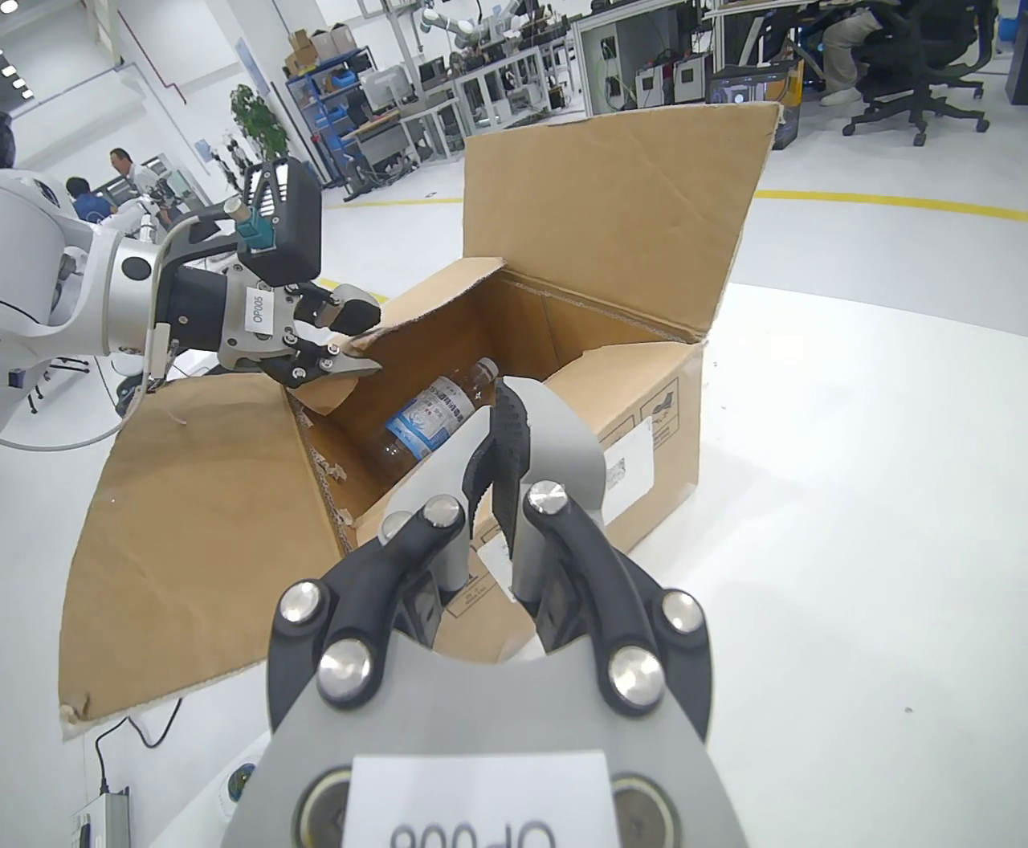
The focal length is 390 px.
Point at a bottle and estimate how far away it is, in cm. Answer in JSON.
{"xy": [434, 416], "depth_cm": 36.6}
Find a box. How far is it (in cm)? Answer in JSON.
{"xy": [209, 513], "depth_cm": 20.5}
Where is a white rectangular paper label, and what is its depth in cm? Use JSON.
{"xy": [530, 799], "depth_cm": 4.5}
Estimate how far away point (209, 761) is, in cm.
86.7
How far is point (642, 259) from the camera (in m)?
0.25
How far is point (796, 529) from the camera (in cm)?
28.1
